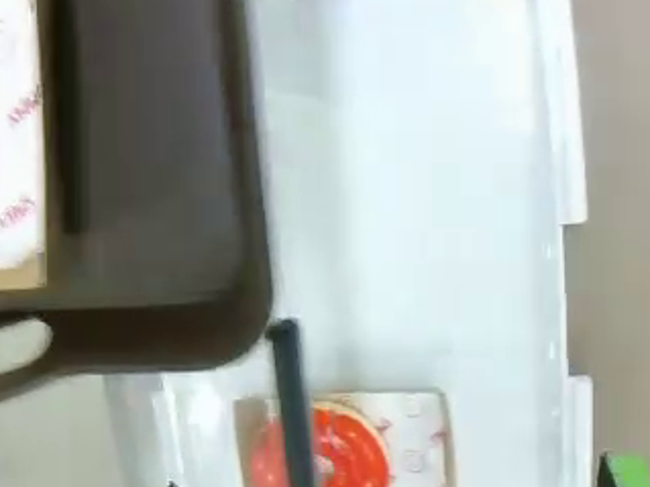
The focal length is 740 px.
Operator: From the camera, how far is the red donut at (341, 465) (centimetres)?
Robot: 47.5 cm
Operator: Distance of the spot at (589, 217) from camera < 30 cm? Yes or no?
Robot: No
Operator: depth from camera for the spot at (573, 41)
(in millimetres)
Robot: 427 mm
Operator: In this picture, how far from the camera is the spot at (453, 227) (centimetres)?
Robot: 46.1 cm
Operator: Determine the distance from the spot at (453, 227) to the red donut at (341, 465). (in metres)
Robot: 0.173 m
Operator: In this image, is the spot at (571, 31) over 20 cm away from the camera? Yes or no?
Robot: Yes
